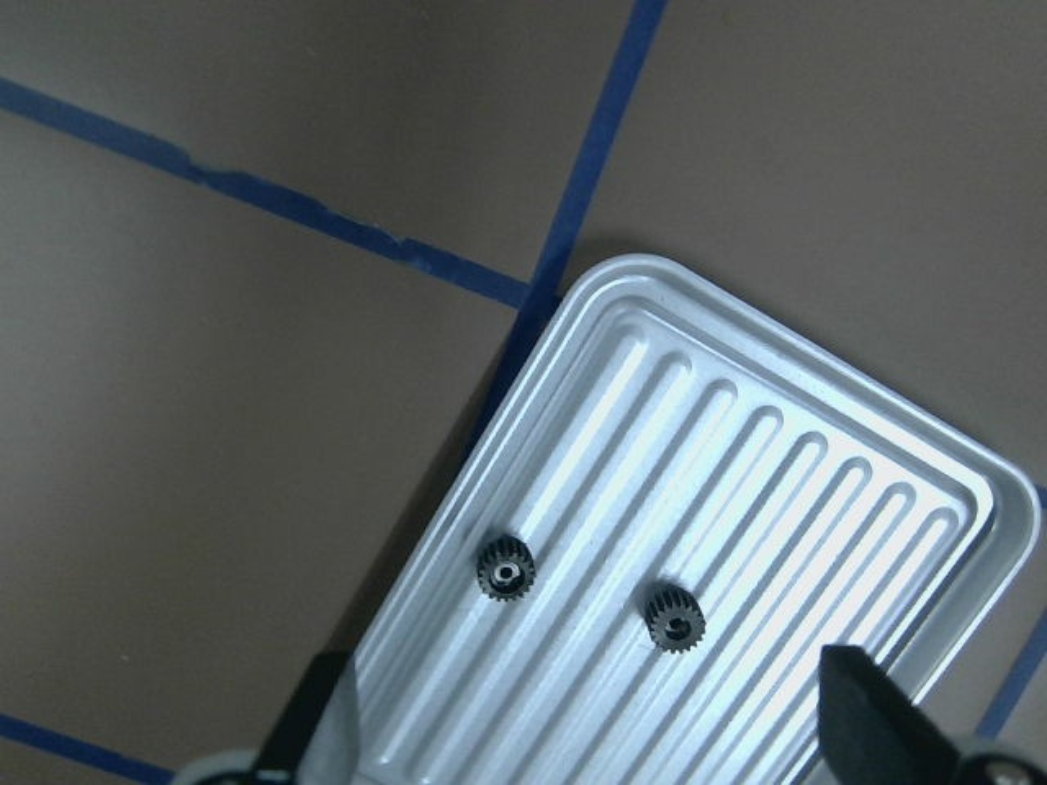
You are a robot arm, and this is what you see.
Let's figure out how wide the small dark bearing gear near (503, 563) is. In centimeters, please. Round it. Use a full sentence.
In reality, the small dark bearing gear near (503, 563) is 2 cm wide.
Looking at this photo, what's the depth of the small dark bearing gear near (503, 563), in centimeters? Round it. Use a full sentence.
Measured from the camera, the small dark bearing gear near (503, 563) is 28 cm away.
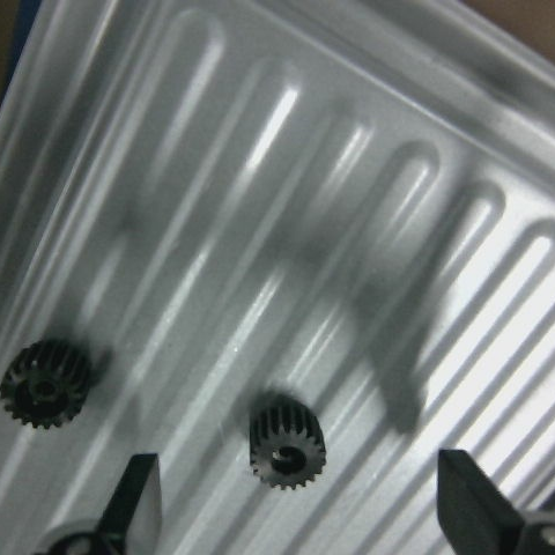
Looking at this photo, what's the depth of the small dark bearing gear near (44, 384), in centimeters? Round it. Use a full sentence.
Measured from the camera, the small dark bearing gear near (44, 384) is 15 cm away.
